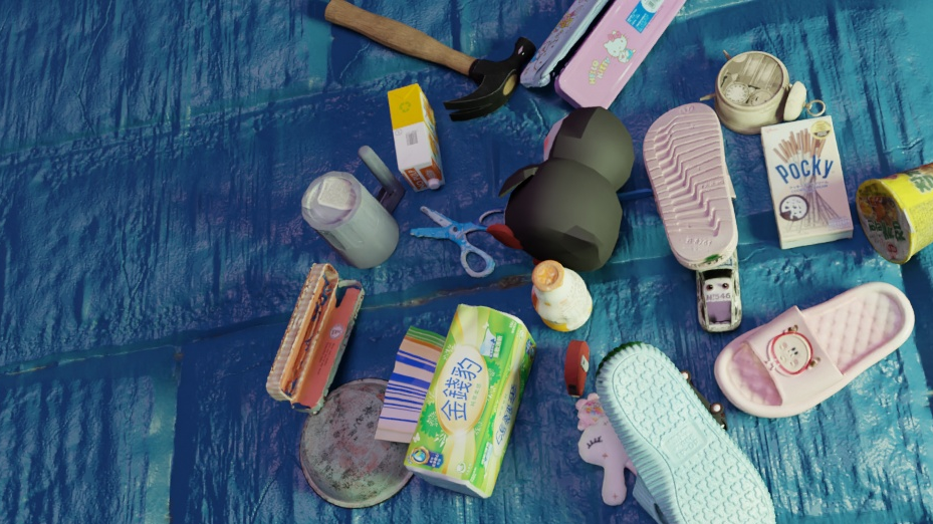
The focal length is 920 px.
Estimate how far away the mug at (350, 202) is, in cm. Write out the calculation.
Edge pixels: (319, 176), (387, 259)
Physical size ≈ 13.1 cm
Apparent size = √((387 − 319)² + (259 − 176)²) = 107 px
Depth = focal length × physical size ÷ apparent size = 920 × 13.1 ÷ 107 = 112.6 cm
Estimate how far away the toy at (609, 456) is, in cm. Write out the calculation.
Edge pixels: (576, 401), (626, 497)
Physical size ≈ 11.8 cm
Apparent size = √((626 − 576)² + (497 − 401)²) = 108 px
Depth = focal length × physical size ÷ apparent size = 920 × 11.8 ÷ 108 = 100.5 cm
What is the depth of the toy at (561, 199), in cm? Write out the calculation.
Edge pixels: (587, 107), (547, 260)
Physical size ≈ 17.8 cm
Apparent size = √((587 − 547)² + (260 − 107)²) = 158 px
Depth = focal length × physical size ÷ apparent size = 920 × 17.8 ÷ 158 = 103.6 cm
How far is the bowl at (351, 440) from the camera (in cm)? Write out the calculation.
Edge pixels: (357, 379), (356, 508)
Physical size ≈ 14.9 cm
Apparent size = √((357 − 356)² + (508 − 379)²) = 129 px
Depth = focal length × physical size ÷ apparent size = 920 × 14.9 ÷ 129 = 106.3 cm
